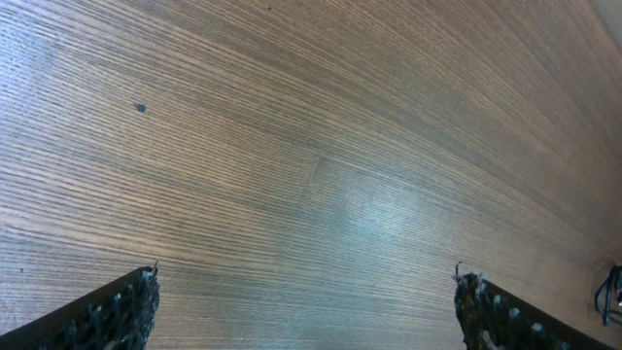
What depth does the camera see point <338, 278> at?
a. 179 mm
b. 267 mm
b
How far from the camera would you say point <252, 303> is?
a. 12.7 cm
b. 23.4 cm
b
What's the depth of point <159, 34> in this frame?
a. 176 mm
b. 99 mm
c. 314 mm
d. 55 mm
a
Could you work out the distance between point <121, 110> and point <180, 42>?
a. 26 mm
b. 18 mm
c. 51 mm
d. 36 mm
c
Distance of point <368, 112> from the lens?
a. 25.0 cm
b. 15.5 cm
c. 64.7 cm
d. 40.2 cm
a
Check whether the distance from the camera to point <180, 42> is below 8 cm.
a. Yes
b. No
b
